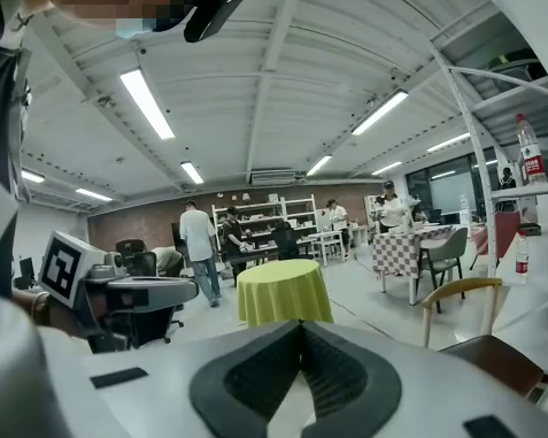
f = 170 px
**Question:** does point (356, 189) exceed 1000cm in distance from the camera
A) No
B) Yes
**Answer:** A) No

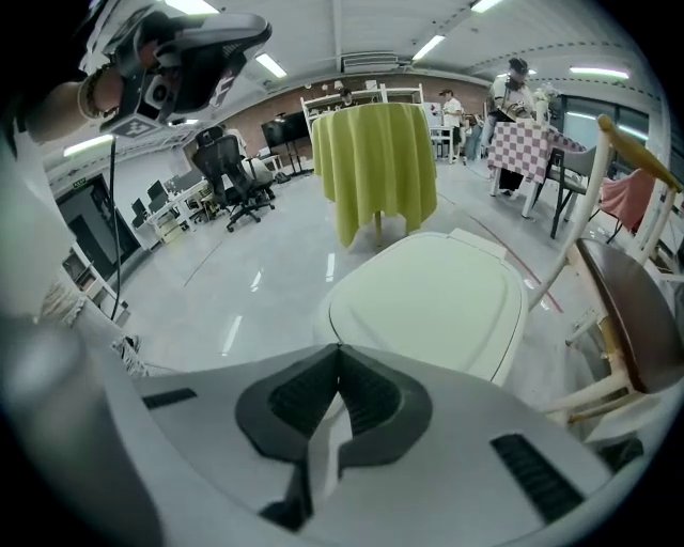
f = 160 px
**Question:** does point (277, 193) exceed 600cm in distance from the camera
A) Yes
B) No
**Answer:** B) No

